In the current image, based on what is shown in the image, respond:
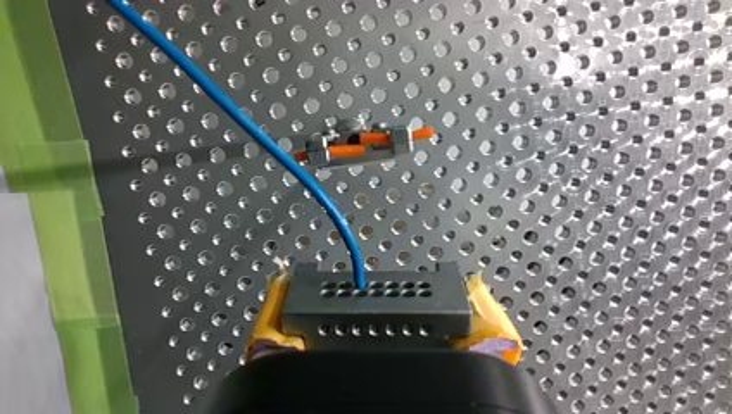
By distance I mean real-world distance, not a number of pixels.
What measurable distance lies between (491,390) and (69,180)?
0.304 m

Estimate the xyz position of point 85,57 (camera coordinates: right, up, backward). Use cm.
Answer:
(-15.9, 9.2, -29.4)

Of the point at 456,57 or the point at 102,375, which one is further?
the point at 102,375

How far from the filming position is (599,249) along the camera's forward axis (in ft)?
1.080

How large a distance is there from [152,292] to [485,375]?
0.939 feet

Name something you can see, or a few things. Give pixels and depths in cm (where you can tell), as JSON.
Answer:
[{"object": "dark grey connector", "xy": [377, 297], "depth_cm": 11.7}, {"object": "blue cable", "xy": [259, 133]}, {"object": "orange clip", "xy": [361, 149], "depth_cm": 15.0}]

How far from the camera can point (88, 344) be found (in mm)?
326

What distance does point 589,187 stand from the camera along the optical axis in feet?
1.053

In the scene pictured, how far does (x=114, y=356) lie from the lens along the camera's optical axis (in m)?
0.328

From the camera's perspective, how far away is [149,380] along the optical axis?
13.09 inches

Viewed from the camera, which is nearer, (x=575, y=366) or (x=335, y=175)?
(x=335, y=175)

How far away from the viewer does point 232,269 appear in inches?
12.63

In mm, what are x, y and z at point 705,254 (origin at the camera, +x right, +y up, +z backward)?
(217, -21, -335)

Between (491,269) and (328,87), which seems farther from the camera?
(491,269)

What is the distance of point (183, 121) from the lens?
0.303m

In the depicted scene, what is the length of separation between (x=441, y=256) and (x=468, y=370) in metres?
0.249

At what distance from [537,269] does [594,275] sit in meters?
0.036

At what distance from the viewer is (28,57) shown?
0.293 m
